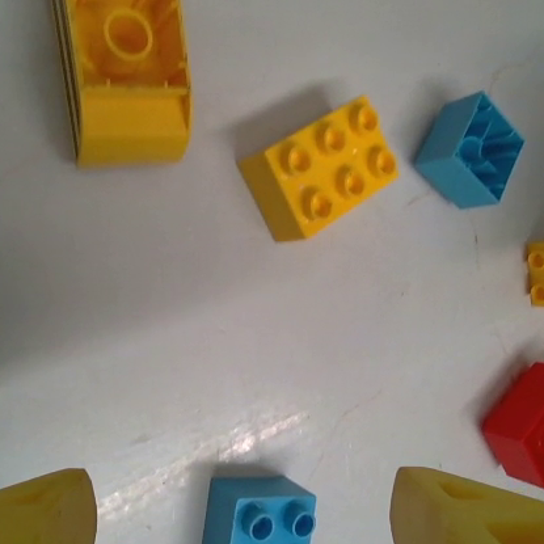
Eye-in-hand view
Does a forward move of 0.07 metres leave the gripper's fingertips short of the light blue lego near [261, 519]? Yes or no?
no
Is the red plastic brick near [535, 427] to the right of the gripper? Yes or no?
yes
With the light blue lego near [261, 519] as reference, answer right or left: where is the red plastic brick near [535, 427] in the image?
right
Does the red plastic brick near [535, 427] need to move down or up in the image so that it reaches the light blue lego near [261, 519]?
down
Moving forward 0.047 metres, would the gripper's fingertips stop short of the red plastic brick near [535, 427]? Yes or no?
yes
